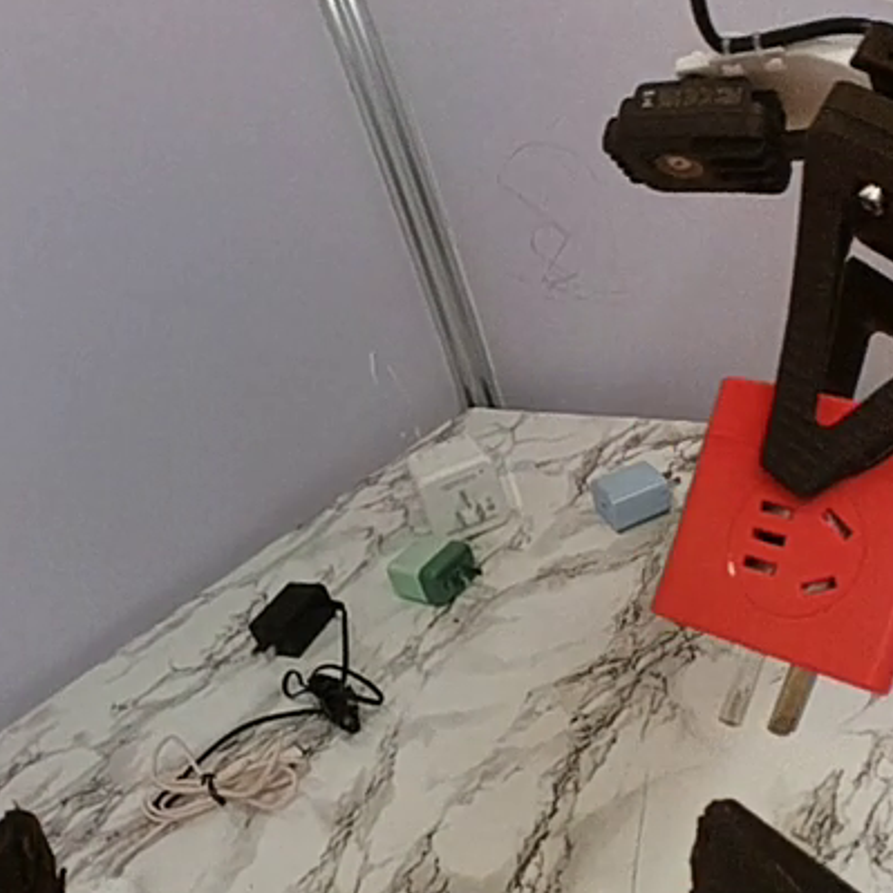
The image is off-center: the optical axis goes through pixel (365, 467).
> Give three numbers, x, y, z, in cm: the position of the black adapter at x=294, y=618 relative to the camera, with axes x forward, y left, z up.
[48.4, 4.6, -9.8]
